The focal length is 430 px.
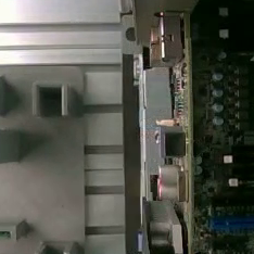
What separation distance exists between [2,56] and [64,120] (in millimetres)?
88

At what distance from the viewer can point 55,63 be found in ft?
1.398

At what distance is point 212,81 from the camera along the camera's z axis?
40.1 centimetres

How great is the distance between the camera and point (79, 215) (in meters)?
0.418

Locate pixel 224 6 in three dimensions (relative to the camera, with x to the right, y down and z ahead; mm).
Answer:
(90, -111, 396)

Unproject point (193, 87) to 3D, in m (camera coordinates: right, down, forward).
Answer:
(0.063, -0.037, 0.403)

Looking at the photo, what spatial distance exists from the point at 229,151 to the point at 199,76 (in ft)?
0.249

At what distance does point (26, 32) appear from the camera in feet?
1.404

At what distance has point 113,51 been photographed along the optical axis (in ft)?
1.395

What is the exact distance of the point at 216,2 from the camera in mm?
397

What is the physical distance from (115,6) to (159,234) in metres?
0.325

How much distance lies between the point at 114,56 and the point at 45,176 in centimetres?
13.5

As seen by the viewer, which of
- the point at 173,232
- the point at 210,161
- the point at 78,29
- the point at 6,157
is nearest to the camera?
the point at 173,232

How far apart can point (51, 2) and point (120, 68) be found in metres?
0.093

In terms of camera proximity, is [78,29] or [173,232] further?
[78,29]

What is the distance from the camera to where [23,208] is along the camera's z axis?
41.9cm

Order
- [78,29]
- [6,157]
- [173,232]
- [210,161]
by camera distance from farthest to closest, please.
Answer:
[78,29], [210,161], [6,157], [173,232]

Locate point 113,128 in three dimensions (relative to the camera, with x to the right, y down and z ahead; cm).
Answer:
(-1.3, 0.2, 42.4)

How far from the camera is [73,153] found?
1.379 feet

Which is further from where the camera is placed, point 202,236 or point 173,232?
point 202,236

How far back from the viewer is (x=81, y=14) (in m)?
0.427

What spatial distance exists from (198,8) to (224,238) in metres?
0.219

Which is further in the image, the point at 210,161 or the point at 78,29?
the point at 78,29
